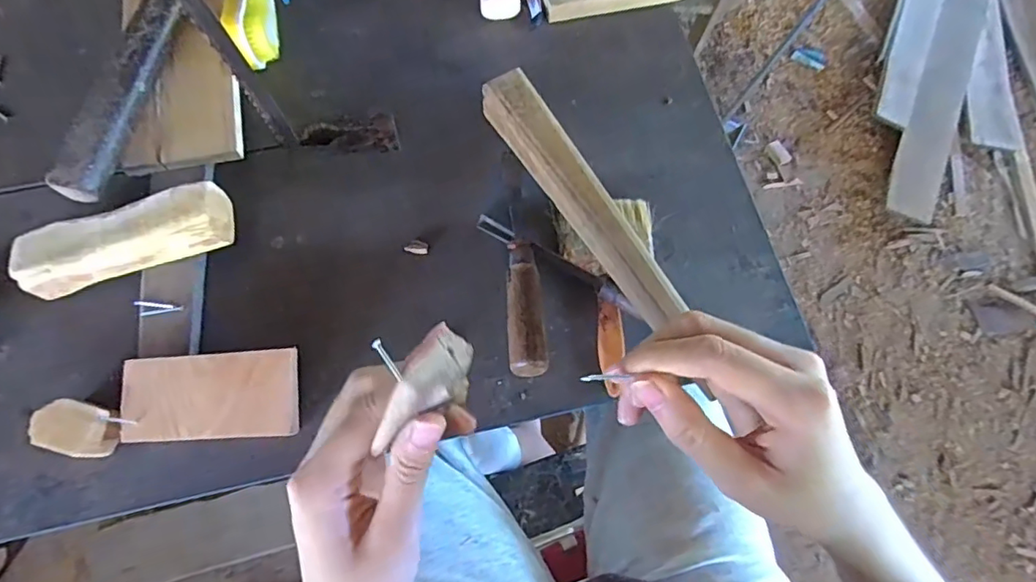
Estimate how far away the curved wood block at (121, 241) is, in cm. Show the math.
Opposite edges: (8, 275), (232, 206)
Physical size ~ 20.1 cm
Apparent size = sqrt((232 - 8)**2 + (275 - 206)**2) = 234 px
Focal length ~ 550 px
Depth = focal length * physical size / apparent size = 550 * 20.1 / 234 = 47.2 cm
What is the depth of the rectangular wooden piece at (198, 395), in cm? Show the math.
Opposite edges: (120, 399), (298, 391)
Physical size ~ 14.5 cm
Apparent size = sqrt((298 - 120)**2 + (399 - 391)**2) = 178 px
Depth = focal length * physical size / apparent size = 550 * 14.5 / 178 = 44.8 cm
